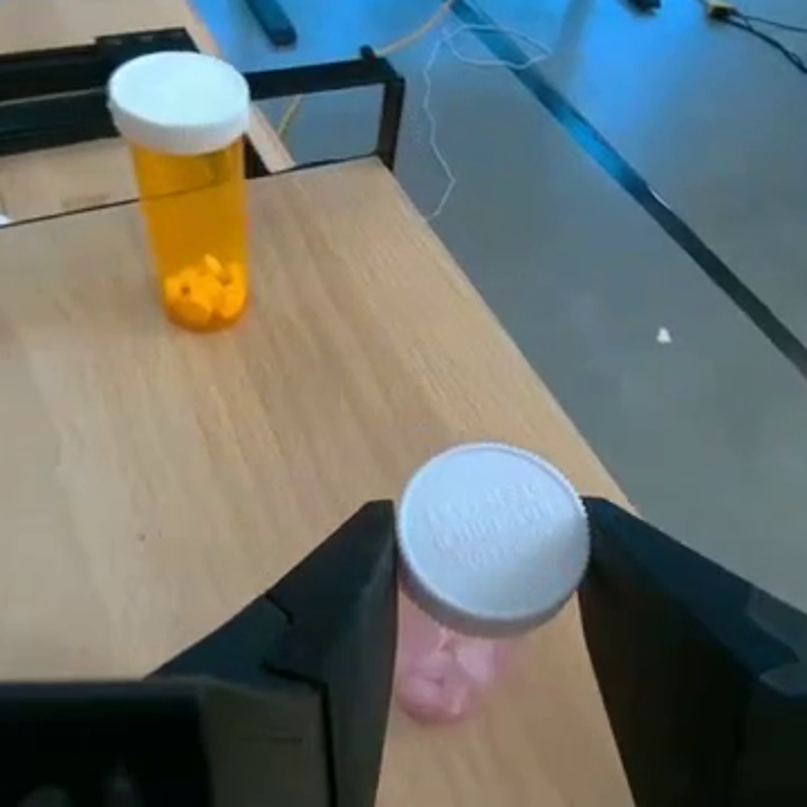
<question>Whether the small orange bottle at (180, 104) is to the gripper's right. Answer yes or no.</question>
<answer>No</answer>
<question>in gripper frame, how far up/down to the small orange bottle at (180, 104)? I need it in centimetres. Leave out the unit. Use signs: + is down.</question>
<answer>-6.1</answer>
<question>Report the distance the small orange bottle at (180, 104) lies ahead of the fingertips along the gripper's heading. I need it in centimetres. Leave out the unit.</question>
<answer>5.5</answer>
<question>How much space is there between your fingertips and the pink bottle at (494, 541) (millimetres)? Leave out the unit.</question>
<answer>12</answer>
